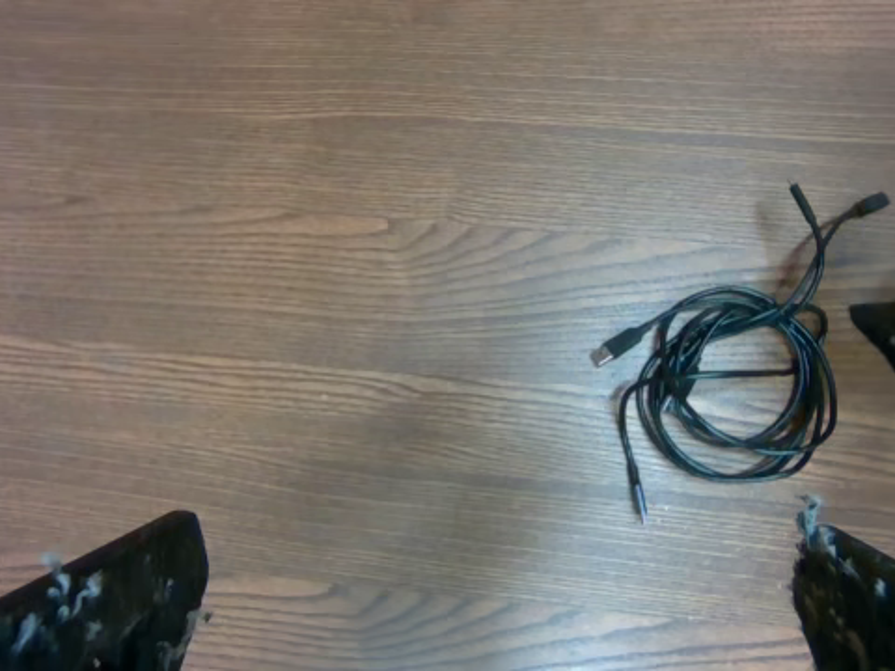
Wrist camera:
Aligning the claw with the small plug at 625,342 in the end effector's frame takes 90 mm right and 138 mm down.
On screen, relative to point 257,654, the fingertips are higher.
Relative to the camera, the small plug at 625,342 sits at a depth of 469 mm.
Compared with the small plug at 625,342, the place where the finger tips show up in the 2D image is lower.
